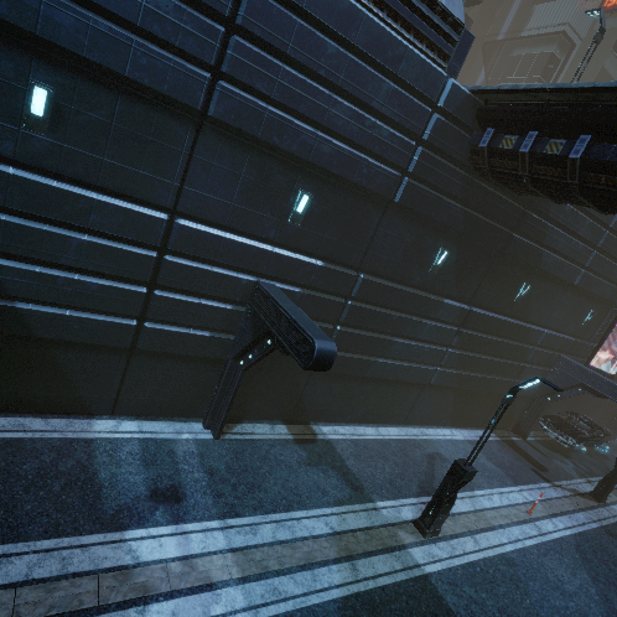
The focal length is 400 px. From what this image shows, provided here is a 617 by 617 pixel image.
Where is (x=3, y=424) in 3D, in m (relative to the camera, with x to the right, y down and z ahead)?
(-7.33, 2.77, 9.18)

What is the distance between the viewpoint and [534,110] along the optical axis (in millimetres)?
10504

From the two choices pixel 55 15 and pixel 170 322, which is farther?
pixel 170 322

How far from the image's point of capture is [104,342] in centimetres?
969

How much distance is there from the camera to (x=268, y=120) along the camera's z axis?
30.4 ft

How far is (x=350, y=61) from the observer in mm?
9576

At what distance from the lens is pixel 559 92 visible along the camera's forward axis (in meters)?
10.0

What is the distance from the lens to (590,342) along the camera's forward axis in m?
22.1

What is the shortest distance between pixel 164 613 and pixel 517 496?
14215mm

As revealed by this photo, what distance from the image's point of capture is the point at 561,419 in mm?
22684

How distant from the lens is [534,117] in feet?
34.5

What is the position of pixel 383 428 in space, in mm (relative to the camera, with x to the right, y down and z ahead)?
(3092, 4986, 16819)

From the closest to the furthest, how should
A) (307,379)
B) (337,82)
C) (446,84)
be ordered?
(337,82) → (446,84) → (307,379)

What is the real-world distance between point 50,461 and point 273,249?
7.38 meters

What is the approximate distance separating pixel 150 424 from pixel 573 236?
1817cm

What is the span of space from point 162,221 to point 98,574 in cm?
721

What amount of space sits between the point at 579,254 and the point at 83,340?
1952 cm

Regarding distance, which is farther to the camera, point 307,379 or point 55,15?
point 307,379

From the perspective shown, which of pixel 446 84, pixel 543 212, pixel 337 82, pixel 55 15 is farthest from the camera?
pixel 543 212

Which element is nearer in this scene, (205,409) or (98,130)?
(98,130)

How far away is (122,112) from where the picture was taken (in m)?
8.00

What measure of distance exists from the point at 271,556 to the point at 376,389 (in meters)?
8.05

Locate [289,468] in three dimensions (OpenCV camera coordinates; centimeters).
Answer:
(-61, 482, 1198)
